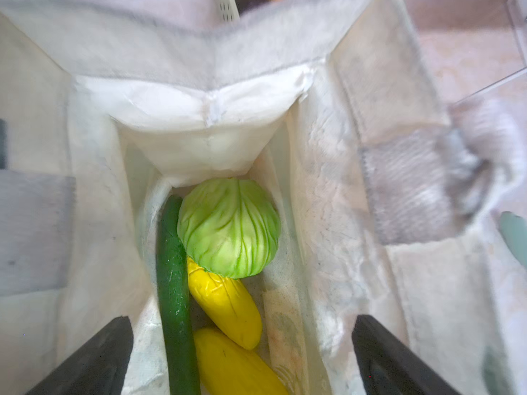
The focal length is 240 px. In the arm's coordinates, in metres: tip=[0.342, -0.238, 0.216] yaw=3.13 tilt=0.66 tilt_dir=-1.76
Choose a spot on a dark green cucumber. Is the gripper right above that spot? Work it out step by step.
Dark green cucumber: pixel (173, 288)
Going straight down, the gripper lands at: (215, 277)
Offset right in the image ≈ -0.042 m
Offset up in the image ≈ -0.008 m
Image right, in the arm's axes = (cos(yaw), sin(yaw)) = (cos(3.13), sin(3.13)) = (-1.000, 0.012)
Image up, in the arm's axes = (-sin(yaw), cos(yaw)) = (-0.012, -1.000)
Move = offset right × image right + offset up × image up = -0.042 × (-1.000, 0.012) + (-0.008) × (-0.012, -1.000) = (0.042, 0.007) m
New position = tip + move = (0.342, -0.238) + (0.042, 0.007) = (0.384, -0.231) m
Distance to move = √(0.042² + 0.007²) = 0.043 m
Lined up (within 0.02 m)? 0.043 ≥ 0.02, so no
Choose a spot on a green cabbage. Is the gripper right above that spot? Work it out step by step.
Green cabbage: pixel (228, 229)
Going straight down, the gripper lands at: (215, 277)
Offset right in the image ≈ 0.007 m
Offset up in the image ≈ 0.044 m
Image right, in the arm's axes = (cos(yaw), sin(yaw)) = (cos(3.13), sin(3.13)) = (-1.000, 0.012)
Image up, in the arm's axes = (-sin(yaw), cos(yaw)) = (-0.012, -1.000)
Move = offset right × image right + offset up × image up = 0.007 × (-1.000, 0.012) + 0.044 × (-0.012, -1.000) = (-0.008, -0.044) m
New position = tip + move = (0.342, -0.238) + (-0.008, -0.044) = (0.334, -0.282) m
Distance to move = √((-0.008)² + (-0.044)²) = 0.045 m
Lined up (within 0.02 m)? 0.045 ≥ 0.02, so no
